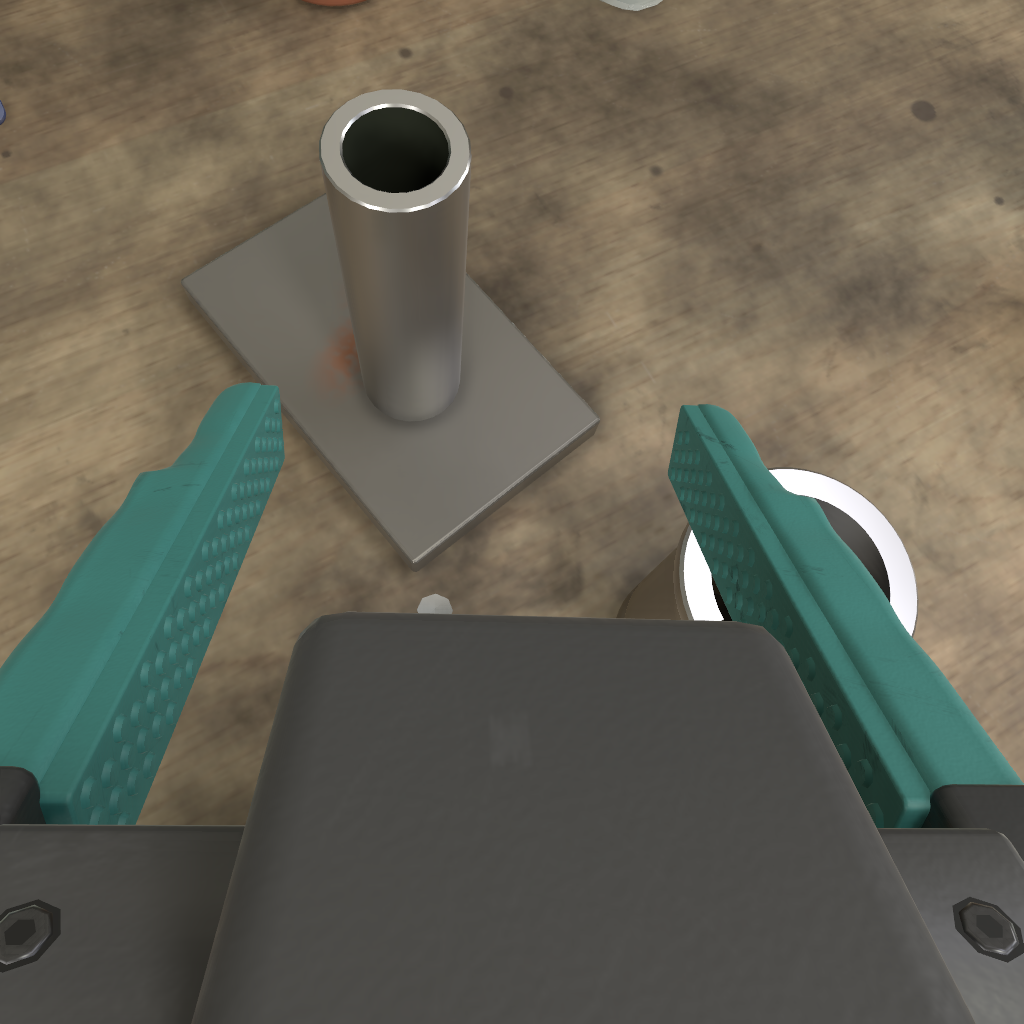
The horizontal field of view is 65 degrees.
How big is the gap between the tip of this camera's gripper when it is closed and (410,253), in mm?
81

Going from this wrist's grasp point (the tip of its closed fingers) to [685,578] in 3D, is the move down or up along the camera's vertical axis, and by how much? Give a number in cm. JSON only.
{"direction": "down", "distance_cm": 3.5}

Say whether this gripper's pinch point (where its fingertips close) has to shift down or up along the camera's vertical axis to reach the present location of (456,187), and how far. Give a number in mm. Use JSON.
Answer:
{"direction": "up", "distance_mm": 68}

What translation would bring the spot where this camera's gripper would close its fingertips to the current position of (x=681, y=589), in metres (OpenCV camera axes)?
(0.052, 0.038, 0.052)

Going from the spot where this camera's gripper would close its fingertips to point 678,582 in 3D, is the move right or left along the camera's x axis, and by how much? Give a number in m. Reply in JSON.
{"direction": "right", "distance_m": 0.052}

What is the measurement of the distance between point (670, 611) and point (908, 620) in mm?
65

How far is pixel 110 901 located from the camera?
2.19 inches

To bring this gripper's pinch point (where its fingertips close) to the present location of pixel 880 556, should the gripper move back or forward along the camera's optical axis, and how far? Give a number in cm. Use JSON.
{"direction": "forward", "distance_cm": 6.0}

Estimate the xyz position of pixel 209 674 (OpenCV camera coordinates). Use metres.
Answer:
(-0.115, 0.062, 0.307)

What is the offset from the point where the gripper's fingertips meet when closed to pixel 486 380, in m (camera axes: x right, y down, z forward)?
(-0.004, -0.038, 0.170)

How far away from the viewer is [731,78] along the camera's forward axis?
422 mm

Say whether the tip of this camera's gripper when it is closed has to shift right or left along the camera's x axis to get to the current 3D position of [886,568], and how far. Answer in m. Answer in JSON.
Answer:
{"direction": "right", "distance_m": 0.111}

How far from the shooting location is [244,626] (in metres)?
0.314

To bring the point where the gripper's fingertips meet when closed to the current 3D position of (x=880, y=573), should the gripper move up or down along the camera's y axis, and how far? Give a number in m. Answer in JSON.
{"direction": "down", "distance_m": 0.034}

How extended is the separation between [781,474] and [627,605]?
99 millimetres

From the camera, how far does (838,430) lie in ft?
1.190

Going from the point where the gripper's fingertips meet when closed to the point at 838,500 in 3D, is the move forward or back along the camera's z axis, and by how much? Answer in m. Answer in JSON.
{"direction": "forward", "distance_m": 0.063}

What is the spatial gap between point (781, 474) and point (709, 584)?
0.133ft

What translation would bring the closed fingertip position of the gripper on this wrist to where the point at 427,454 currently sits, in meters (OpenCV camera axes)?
(-0.028, -0.006, 0.157)

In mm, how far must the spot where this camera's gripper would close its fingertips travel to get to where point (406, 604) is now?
167
